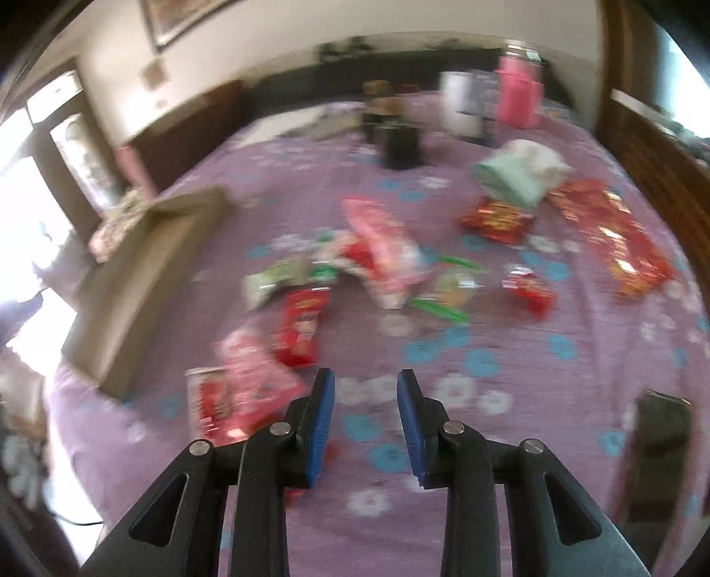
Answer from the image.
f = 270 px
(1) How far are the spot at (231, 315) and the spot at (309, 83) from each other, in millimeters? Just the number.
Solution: 1561
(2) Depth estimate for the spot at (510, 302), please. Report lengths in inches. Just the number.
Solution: 7.2
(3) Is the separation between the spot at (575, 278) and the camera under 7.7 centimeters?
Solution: no
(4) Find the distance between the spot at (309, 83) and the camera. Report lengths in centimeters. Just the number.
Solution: 113.5
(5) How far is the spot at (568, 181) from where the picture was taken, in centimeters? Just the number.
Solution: 24.1
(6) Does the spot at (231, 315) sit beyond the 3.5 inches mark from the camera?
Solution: yes
